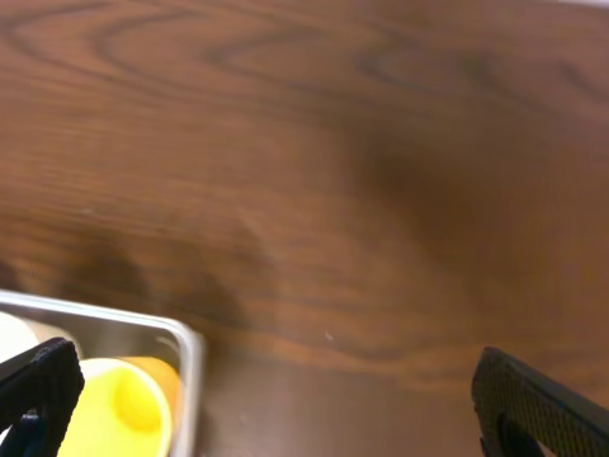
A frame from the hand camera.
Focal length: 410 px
The distance from the camera to the surface at (144, 343) is 12.0 in.
The scene depth at the surface at (504, 122) is 13.7 in.
Taking depth into account, the surface at (173, 146) and the surface at (595, 248) are 13.4 in apart.
